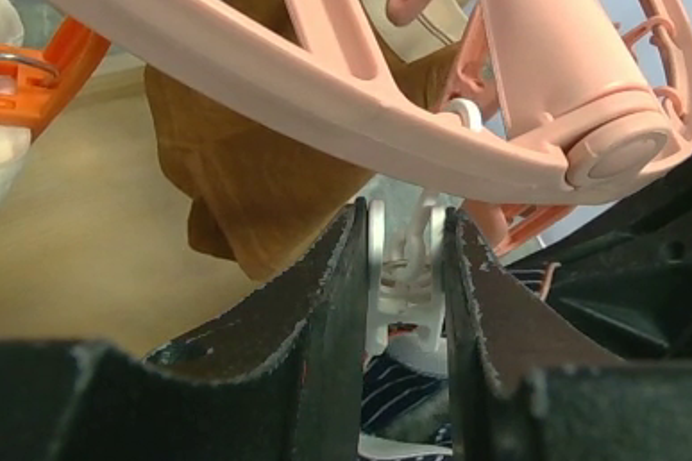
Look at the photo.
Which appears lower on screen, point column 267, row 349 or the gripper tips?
Point column 267, row 349.

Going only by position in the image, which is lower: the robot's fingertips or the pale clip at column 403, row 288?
The pale clip at column 403, row 288.

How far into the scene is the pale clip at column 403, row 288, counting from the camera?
142 millimetres.

